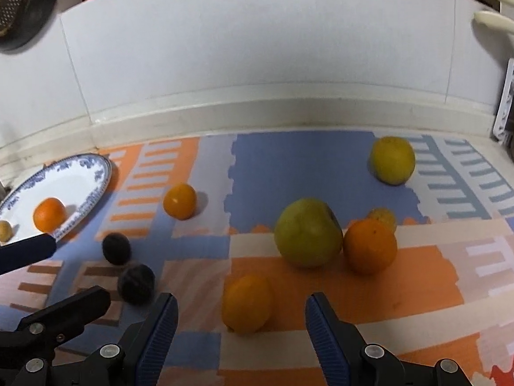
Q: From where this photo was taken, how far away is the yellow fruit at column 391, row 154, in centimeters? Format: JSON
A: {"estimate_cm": 22.8}
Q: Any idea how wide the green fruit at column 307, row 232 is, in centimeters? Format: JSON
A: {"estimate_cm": 4.4}
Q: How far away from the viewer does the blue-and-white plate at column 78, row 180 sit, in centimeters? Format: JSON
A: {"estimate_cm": 32.2}
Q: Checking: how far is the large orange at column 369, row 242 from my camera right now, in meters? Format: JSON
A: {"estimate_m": 0.167}
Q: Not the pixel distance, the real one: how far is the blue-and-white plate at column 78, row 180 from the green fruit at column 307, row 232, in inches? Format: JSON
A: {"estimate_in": 12.3}
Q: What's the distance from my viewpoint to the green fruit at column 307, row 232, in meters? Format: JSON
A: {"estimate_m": 0.167}
